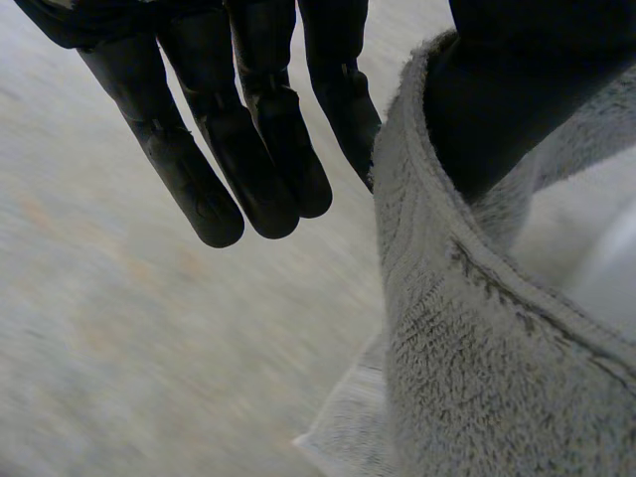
real distance the surface at (20, 204) to the surface at (57, 386):
0.234 m
the surface at (186, 254) range from camera:
0.511 m
the surface at (72, 170) distance from viewpoint:
0.508 m
Euclidean the surface at (186, 254)–the surface at (72, 170):
0.187 m
camera depth of the surface at (57, 386):
0.471 m
the surface at (185, 331) distance from lens:
0.497 m
the surface at (337, 389) z distance from camera:
0.517 m
